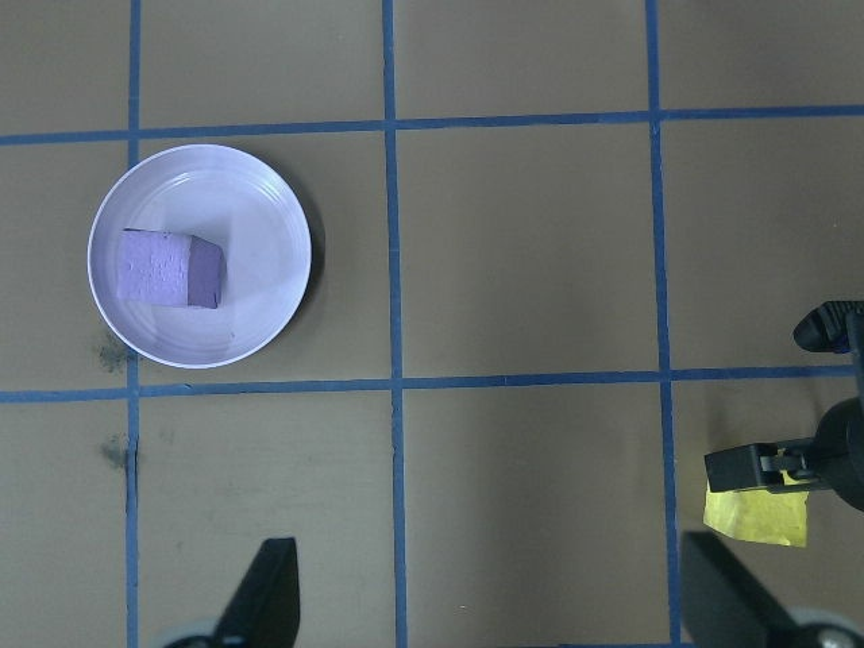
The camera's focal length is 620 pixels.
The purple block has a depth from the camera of 51 centimeters.
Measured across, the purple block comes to 6 centimeters.
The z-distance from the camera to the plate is 57 centimeters.
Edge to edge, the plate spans 20 centimeters.
